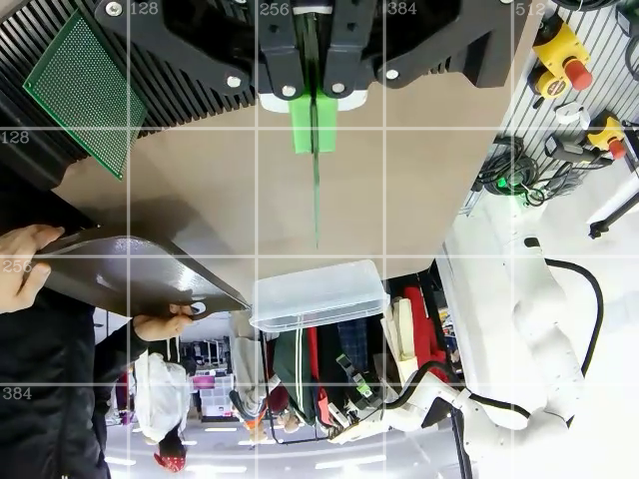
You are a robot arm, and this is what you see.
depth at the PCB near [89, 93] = 0.209m
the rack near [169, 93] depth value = 0.273m
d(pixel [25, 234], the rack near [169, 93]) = 0.234m
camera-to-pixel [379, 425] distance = 1.763m
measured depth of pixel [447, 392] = 0.862m
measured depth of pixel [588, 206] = 0.987m
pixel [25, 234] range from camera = 0.305m
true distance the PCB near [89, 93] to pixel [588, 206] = 1.336m
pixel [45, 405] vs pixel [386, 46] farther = Pixel [45, 405]
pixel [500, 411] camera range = 1.554m
